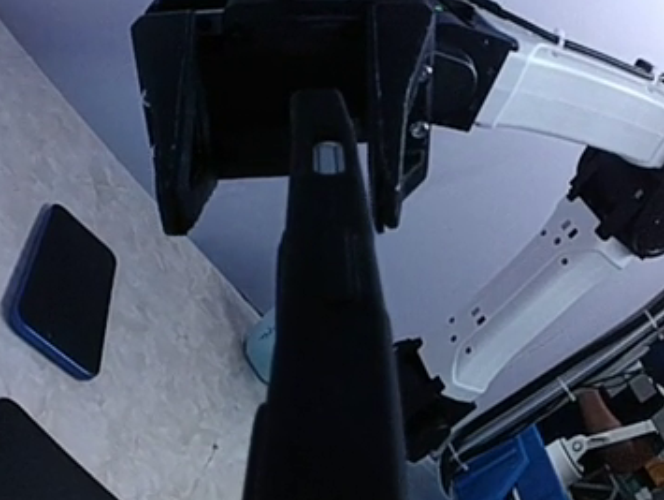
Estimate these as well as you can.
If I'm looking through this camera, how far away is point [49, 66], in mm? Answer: approx. 680 mm
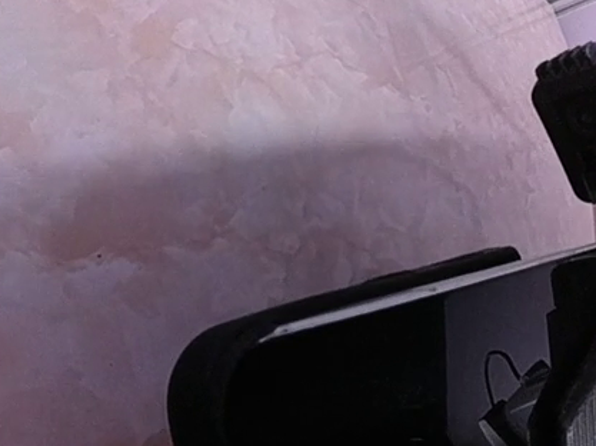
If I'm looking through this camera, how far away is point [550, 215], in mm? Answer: approx. 324 mm
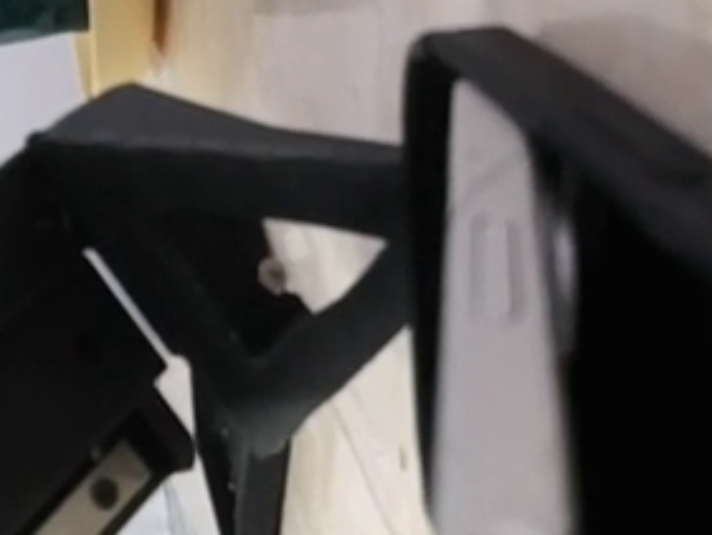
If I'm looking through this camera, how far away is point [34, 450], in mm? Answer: approx. 209 mm
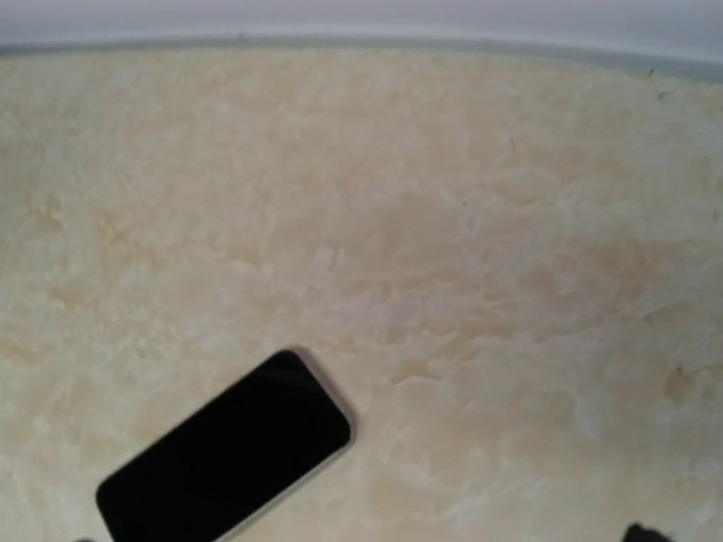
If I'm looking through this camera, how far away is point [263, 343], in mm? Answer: approx. 342 mm
